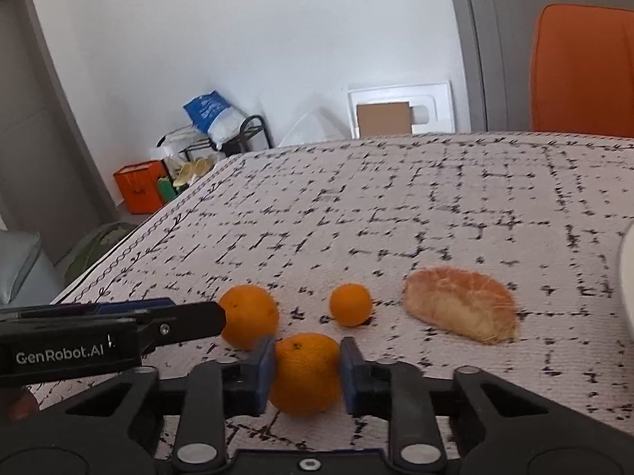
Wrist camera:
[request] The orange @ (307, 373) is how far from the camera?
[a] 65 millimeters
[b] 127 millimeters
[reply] [b]
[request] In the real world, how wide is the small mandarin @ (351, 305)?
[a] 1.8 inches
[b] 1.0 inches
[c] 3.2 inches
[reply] [b]
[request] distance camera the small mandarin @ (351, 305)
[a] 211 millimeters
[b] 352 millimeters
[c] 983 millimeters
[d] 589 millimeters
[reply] [a]
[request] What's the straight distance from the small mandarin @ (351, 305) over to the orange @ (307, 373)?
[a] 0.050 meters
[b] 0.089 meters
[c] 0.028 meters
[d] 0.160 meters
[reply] [b]
